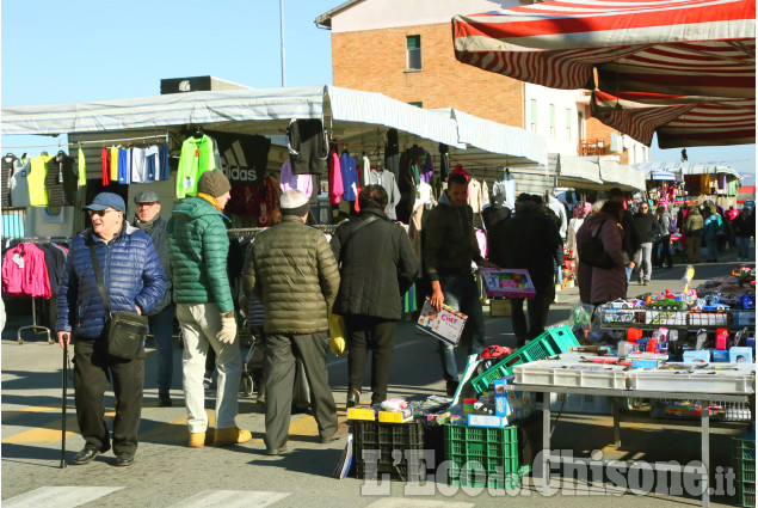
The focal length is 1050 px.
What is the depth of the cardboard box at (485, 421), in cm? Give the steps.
Edges: (467, 419), (508, 422)
Physical size ≈ 25.1 cm
Apparent size = √((508 - 467)² + (422 - 419)²) = 41 px
Distance from the camera = focal length × physical size / apparent size = 1050 × 25.1 / 41 = 642.8 cm
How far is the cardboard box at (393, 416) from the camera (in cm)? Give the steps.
Edges: (377, 417), (413, 415)
Physical size ≈ 22.9 cm
Apparent size = √((413 - 377)² + (417 - 415)²) = 36 px
Distance from the camera = focal length × physical size / apparent size = 1050 × 22.9 / 36 = 667.9 cm
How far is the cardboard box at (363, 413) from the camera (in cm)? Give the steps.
Edges: (346, 412), (376, 414)
Physical size ≈ 19.4 cm
Apparent size = √((376 - 346)² + (414 - 412)²) = 30 px
Distance from the camera = focal length × physical size / apparent size = 1050 × 19.4 / 30 = 679.0 cm
